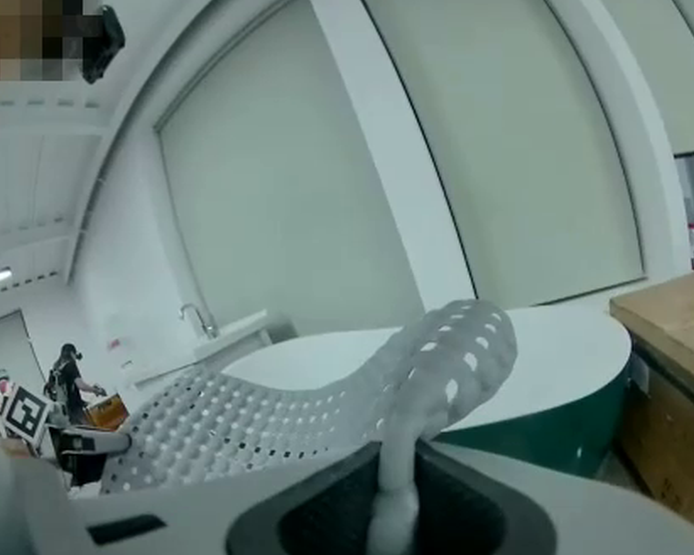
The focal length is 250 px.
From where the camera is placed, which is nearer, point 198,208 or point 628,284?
point 628,284

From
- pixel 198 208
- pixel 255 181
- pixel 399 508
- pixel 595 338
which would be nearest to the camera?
pixel 399 508

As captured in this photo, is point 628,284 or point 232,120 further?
point 232,120

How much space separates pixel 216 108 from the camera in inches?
59.38

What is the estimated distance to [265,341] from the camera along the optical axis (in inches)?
52.02

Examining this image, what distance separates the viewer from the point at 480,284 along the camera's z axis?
3.123ft

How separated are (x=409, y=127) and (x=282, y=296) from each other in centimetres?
107.5

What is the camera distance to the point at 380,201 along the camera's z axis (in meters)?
1.133

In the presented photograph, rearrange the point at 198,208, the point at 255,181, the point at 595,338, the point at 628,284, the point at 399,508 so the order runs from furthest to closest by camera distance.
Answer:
the point at 198,208 > the point at 255,181 > the point at 628,284 > the point at 595,338 > the point at 399,508

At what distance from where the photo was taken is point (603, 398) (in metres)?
0.305

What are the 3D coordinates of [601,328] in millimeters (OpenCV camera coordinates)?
(636, 107, 441)

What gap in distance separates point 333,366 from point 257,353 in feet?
1.137

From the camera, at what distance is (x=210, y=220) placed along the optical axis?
1673 millimetres

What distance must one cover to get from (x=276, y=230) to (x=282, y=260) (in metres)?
0.171

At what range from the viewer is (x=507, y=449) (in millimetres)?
359

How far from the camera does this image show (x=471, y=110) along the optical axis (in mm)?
872

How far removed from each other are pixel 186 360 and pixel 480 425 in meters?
1.125

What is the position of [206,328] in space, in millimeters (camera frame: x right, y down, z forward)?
(-1039, 343, 1792)

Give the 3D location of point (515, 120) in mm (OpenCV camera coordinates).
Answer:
(620, -642, 801)

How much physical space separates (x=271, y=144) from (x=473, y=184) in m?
1.068

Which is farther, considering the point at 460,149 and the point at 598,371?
the point at 460,149

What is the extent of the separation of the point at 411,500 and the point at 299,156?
1429 mm

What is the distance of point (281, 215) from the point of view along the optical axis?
1399 mm
